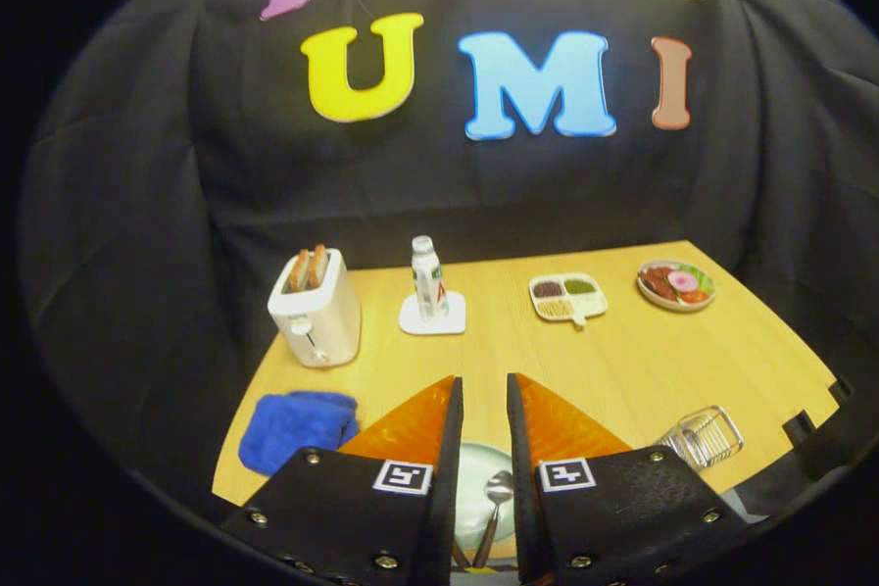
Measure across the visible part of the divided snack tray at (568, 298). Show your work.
Real size ≈ 16.3 cm
Edges: (531, 300), (606, 300)
Size in pixels = 606 − 531 = 75 px
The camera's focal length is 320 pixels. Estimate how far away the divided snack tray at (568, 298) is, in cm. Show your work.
Depth = focal length × real size / size in pixels = 320 × 16.3 / 75 = 69.5 cm
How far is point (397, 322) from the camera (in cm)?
61.7
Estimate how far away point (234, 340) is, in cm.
68.4
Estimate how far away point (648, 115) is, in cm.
68.6
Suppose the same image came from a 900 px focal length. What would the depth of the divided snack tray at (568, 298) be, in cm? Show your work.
Depth = focal length × real size / size in pixels = 900 × 16.3 / 75 = 195.6 cm
